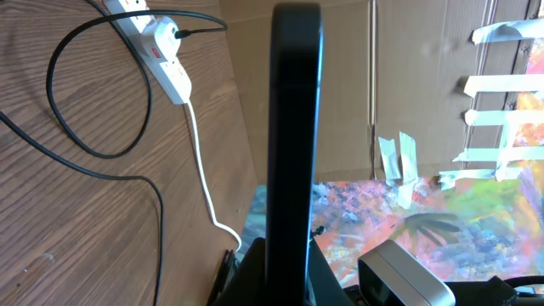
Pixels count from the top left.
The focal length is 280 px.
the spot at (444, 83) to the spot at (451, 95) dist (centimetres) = 4.9
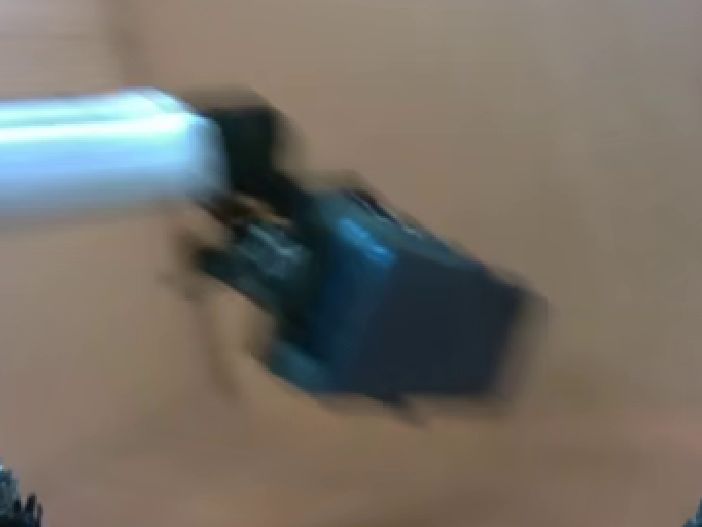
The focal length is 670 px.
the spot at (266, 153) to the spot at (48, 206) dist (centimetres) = 13.2
